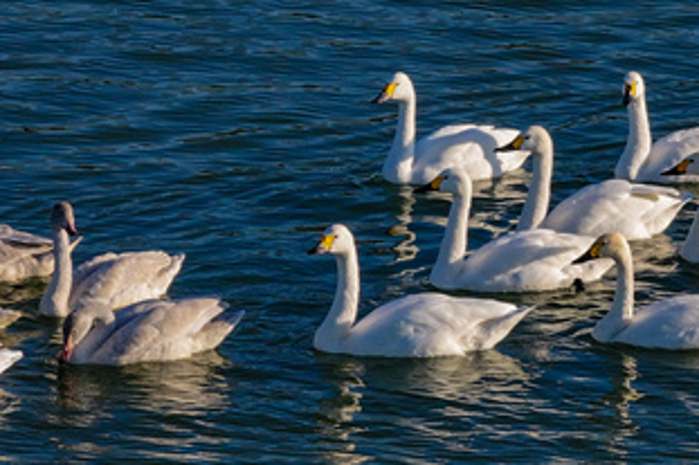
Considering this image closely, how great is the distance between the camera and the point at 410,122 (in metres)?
22.5

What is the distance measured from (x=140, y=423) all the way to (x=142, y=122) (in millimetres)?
7173

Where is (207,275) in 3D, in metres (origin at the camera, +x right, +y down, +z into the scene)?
(-1.17, 0.35, 19.80)

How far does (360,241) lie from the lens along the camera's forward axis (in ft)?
68.5

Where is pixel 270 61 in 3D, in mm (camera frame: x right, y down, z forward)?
(-826, -1795, 25254)

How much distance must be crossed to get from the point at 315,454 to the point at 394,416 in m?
0.99

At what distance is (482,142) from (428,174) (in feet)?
1.99

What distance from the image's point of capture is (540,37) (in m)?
26.2

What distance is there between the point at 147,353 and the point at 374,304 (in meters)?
2.29

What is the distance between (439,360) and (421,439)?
165 cm

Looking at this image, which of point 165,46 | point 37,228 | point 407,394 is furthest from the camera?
point 165,46

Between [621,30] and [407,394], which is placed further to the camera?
[621,30]

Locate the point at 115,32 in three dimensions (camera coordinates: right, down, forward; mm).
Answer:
(-2525, -2161, 26001)

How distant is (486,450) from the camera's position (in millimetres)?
16188

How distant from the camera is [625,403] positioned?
1716 centimetres

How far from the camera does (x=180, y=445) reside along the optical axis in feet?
53.5

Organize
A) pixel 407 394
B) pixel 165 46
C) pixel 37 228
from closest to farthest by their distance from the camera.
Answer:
pixel 407 394
pixel 37 228
pixel 165 46

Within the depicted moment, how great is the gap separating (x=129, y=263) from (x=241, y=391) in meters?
2.02

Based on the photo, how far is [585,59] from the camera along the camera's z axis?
83.6 feet

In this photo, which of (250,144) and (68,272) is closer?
(68,272)

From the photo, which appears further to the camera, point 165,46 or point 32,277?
point 165,46

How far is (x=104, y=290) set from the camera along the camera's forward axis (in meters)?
18.7

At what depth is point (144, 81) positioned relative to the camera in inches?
971
